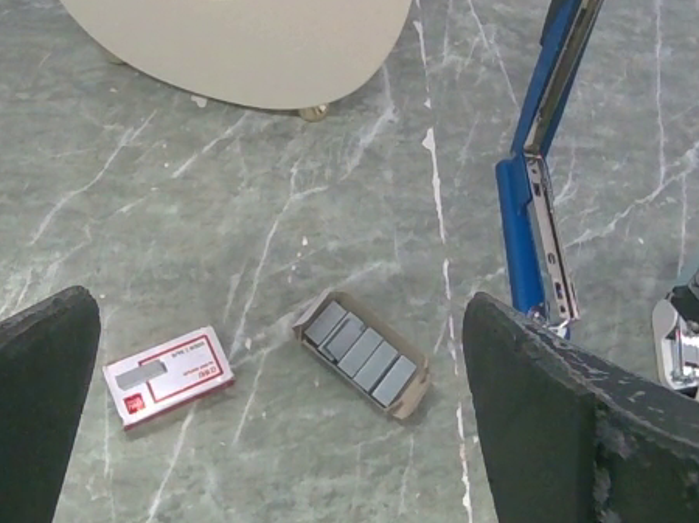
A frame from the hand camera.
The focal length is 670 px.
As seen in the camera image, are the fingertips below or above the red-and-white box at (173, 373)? above
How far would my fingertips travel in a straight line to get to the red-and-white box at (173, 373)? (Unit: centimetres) 26.0 centimeters
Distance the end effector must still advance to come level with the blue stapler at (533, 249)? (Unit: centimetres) 20.4 centimeters
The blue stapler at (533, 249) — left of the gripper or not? no
